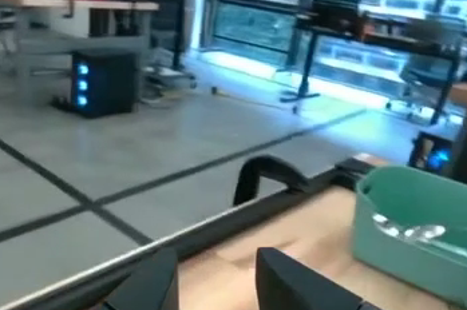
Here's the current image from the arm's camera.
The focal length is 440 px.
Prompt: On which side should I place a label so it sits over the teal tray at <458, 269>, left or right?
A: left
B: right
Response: B: right

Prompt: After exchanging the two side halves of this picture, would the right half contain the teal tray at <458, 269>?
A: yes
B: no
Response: B: no

